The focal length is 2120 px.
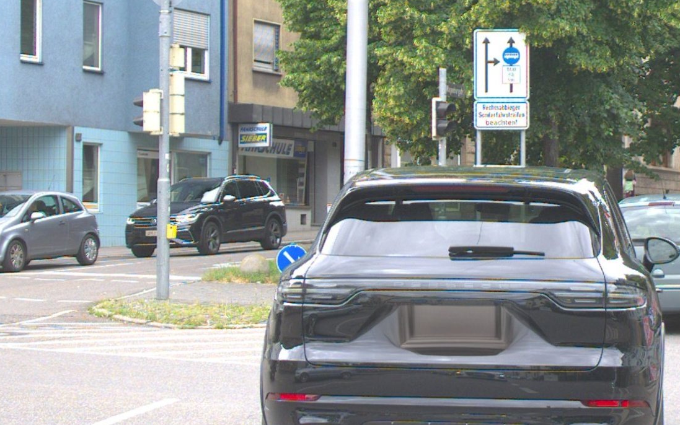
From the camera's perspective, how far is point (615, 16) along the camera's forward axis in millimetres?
34817

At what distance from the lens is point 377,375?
940 cm

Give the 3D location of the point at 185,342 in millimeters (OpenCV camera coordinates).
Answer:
(-1667, 1393, 22973)

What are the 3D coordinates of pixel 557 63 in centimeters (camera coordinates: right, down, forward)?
(369, -250, 3585)

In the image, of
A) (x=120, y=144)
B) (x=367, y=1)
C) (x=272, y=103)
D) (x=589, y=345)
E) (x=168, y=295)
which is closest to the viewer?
(x=589, y=345)

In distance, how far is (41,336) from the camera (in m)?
24.1

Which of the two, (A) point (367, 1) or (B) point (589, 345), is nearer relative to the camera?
(B) point (589, 345)

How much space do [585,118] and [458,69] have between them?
3327 millimetres

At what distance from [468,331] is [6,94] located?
37.7 m

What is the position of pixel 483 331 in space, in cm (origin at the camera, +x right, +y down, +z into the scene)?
(63, 52, 935)

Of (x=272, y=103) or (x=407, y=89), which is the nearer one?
(x=407, y=89)

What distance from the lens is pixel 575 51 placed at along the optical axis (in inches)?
1383

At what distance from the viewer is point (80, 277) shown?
36.7 m

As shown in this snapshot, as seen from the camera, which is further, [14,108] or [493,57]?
[14,108]

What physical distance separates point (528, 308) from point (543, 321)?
0.11 m

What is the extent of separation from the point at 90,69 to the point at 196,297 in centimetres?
1810

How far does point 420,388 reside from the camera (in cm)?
939

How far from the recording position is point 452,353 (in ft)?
30.7

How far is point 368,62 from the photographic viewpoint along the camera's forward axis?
36.7m

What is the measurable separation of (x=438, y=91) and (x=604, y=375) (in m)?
25.8

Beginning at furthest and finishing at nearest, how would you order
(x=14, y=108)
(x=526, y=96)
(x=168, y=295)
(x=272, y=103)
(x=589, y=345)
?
1. (x=272, y=103)
2. (x=14, y=108)
3. (x=526, y=96)
4. (x=168, y=295)
5. (x=589, y=345)

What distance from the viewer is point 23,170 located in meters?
49.0

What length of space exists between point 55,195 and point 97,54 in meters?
10.1
